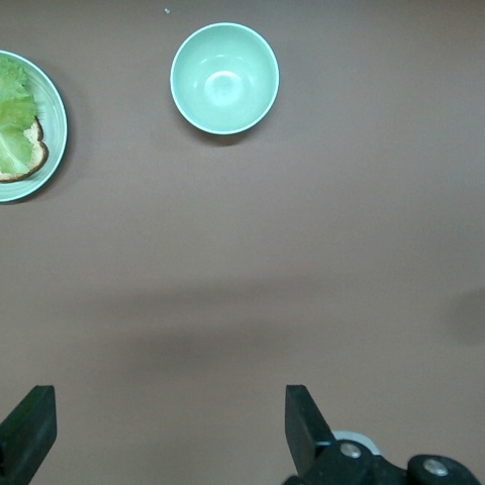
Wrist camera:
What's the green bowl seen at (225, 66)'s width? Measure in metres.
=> Roughly 0.137 metres.
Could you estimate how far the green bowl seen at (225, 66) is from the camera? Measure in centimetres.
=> Close to 52.0 centimetres.
